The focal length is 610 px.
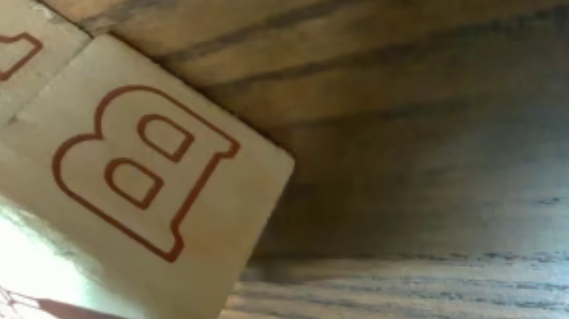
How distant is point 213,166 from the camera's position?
2.93 inches

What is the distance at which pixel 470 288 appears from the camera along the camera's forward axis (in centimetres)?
8.7

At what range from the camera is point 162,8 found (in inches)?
2.85

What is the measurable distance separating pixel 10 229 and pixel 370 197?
45 mm

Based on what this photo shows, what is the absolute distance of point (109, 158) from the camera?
6.9 cm

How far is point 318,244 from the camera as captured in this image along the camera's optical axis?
0.303 ft

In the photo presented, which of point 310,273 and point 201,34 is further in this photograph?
point 310,273

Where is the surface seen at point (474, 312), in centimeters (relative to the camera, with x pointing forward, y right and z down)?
(9.0, 2.6, 2.2)

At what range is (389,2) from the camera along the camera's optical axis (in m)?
0.06

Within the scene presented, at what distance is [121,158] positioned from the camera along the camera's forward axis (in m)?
0.07

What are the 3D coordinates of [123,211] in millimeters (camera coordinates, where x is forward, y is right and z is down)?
(67, -18, 6)

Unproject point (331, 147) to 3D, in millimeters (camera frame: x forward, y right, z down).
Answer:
(78, 6, -2)

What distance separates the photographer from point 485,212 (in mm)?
77

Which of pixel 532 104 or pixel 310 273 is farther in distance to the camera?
pixel 310 273

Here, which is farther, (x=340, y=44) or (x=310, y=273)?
(x=310, y=273)

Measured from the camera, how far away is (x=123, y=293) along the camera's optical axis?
0.207 feet

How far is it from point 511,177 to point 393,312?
0.112 feet

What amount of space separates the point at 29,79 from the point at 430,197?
0.05 m
